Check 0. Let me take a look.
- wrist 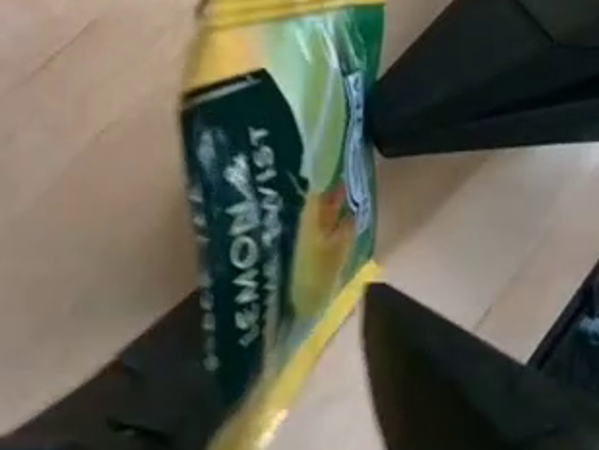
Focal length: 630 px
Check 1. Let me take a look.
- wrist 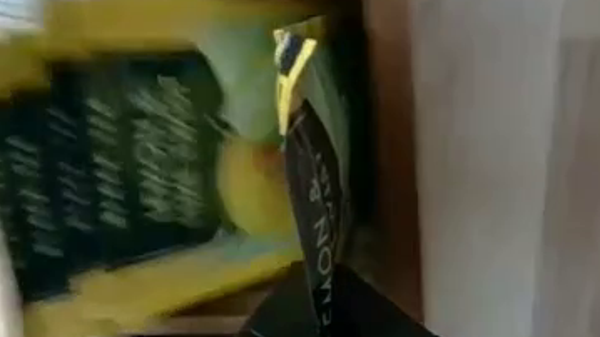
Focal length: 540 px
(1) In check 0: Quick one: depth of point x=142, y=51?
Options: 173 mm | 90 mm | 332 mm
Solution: 90 mm
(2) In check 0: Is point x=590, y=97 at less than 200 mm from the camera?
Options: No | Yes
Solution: Yes
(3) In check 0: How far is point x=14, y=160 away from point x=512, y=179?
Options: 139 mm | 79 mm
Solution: 139 mm
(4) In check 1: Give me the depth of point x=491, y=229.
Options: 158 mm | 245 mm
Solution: 158 mm
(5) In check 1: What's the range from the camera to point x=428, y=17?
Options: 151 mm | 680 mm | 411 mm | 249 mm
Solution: 151 mm
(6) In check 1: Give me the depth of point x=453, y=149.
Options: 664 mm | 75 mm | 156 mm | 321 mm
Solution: 156 mm
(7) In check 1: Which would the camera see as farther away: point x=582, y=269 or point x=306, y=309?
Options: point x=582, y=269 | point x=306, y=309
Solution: point x=582, y=269
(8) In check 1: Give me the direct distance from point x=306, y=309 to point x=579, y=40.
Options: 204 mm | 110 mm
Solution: 110 mm
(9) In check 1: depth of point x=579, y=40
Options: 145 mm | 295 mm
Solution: 145 mm
